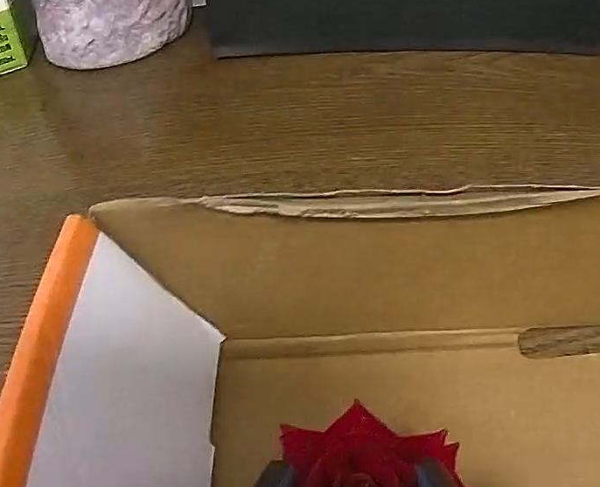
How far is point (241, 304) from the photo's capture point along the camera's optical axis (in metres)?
0.204

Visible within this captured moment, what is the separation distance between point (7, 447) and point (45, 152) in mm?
256

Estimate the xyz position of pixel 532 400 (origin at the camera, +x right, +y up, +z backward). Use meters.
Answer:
(0.076, -0.051, -0.199)

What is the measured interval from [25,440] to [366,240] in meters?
0.104

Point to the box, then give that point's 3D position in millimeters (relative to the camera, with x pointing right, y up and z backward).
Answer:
(533, 273), at (71, -8, -190)

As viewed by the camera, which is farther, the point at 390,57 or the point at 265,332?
the point at 390,57

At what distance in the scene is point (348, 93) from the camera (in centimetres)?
35.5

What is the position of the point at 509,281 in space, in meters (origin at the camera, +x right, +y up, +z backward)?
(0.064, -0.011, -0.194)

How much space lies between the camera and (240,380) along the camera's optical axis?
0.214m

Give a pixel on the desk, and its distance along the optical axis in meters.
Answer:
(446, 124), 0.326 meters

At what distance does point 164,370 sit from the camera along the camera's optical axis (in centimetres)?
18.4

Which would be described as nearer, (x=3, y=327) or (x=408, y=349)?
(x=408, y=349)

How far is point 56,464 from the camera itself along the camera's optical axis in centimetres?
13.6

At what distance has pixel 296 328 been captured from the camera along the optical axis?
212 mm

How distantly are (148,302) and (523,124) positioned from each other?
0.223 meters

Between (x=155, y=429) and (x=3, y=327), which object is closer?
(x=155, y=429)

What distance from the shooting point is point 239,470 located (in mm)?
191

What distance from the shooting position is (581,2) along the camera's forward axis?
0.349 m
